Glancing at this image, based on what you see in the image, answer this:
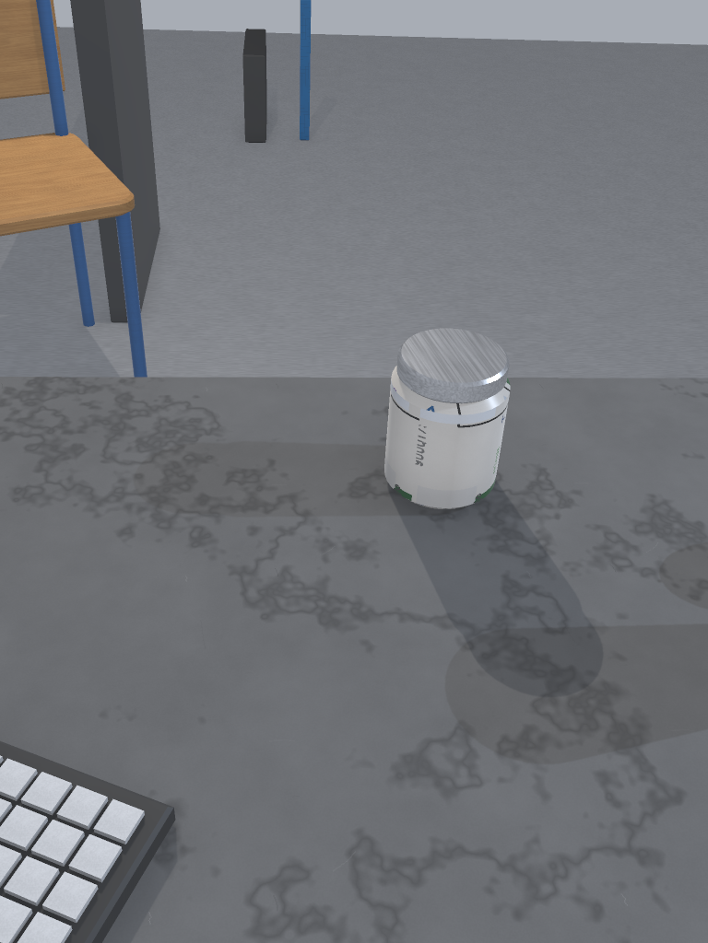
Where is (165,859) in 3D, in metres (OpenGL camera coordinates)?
(-0.085, -0.175, -0.437)

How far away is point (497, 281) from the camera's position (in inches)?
103.50

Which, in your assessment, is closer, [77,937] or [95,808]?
[77,937]

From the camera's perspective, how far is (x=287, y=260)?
2.679 metres

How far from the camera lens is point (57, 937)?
1.280 feet

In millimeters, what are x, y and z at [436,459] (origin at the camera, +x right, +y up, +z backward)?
(52, 8, -609)

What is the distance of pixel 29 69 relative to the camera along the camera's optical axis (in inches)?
77.68

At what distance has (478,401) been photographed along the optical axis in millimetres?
591

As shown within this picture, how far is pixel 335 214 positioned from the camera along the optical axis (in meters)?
2.944

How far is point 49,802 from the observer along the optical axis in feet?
1.437

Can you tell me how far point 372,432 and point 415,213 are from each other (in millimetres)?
2399

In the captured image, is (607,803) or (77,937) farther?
(607,803)

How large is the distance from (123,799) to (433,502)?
276 millimetres

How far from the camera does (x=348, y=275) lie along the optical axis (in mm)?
2619

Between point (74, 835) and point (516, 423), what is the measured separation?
0.432 metres

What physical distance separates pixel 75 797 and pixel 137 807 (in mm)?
29

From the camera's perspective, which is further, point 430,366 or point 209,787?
point 430,366
